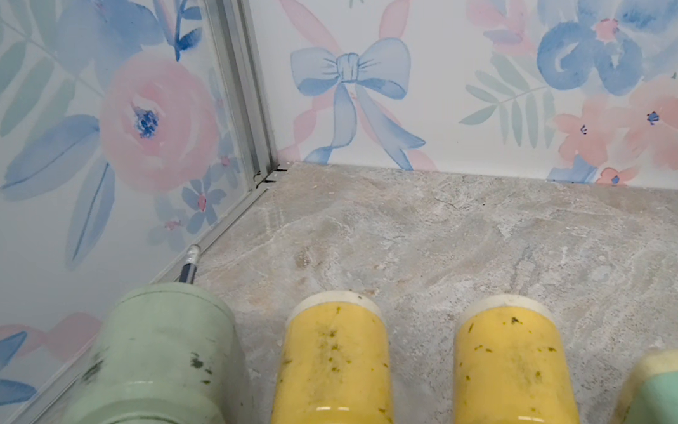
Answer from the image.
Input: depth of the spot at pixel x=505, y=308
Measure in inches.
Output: 6.6 inches
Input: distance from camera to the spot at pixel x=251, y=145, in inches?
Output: 21.4 inches
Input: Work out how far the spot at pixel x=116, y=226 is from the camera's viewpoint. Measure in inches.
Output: 16.1 inches
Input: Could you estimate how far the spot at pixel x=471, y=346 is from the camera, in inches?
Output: 6.4 inches
